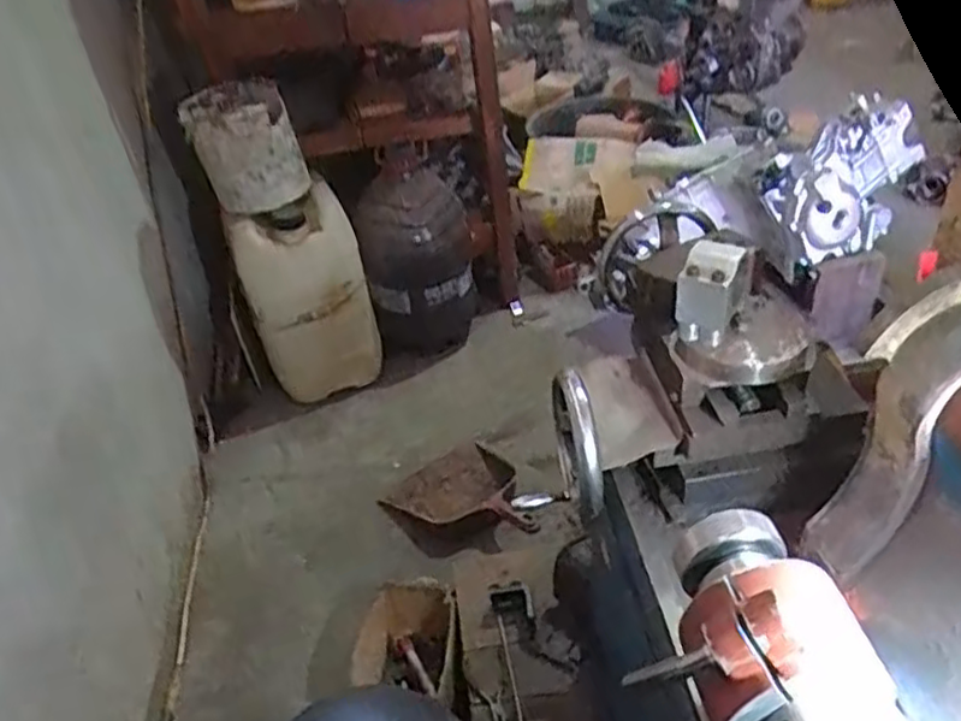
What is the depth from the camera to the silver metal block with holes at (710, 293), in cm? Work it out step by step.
Opposite edges: (712, 239), (712, 347)
Physical span across the view ~ 8.7 cm
Apparent span = 347 - 239 = 108 px
Focal length ~ 790 px
Depth = focal length * physical span / apparent span = 790 * 8.7 / 108 = 63.6 cm
